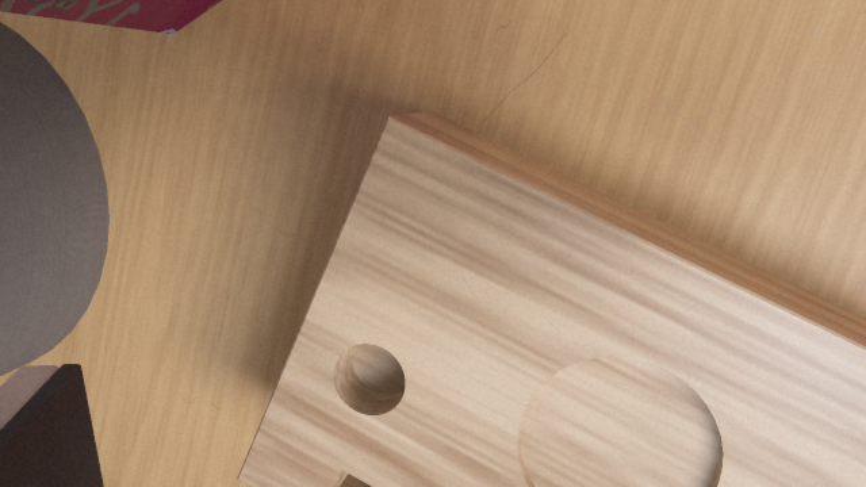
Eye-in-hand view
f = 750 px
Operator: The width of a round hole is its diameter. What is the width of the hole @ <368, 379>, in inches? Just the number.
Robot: 0.6
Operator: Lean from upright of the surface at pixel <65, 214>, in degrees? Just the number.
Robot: 0
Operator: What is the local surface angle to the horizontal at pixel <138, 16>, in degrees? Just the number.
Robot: 90
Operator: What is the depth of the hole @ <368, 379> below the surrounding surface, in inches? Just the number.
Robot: 0.5
